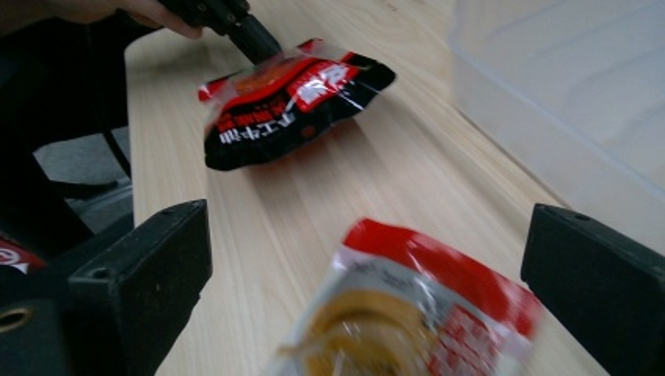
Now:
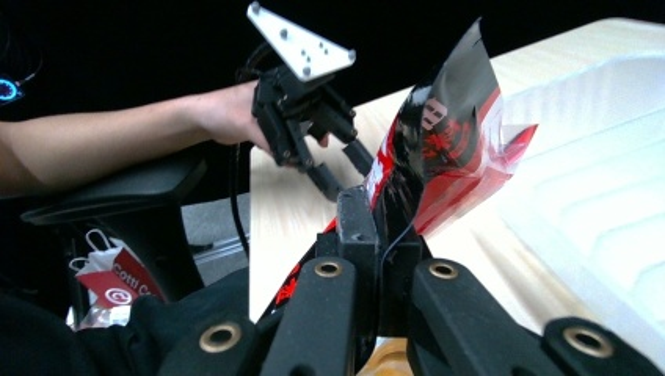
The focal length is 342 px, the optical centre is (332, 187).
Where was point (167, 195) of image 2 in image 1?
out of view
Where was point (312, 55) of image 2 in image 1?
out of view
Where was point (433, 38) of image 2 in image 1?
out of view
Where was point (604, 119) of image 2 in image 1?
out of view
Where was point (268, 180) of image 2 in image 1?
[154, 92]
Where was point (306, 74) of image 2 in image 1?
out of view
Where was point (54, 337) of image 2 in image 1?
out of view
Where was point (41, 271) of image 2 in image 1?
out of view
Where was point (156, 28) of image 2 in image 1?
out of view
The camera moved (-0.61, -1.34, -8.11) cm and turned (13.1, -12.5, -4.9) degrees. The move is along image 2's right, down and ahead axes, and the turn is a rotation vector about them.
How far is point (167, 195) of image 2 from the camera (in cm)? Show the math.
Match in image 1: out of view, so can't triangulate
Depth ≈ 36.8 cm
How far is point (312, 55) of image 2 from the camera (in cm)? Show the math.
Match in image 1: out of view, so can't triangulate
Depth ≈ 26.8 cm
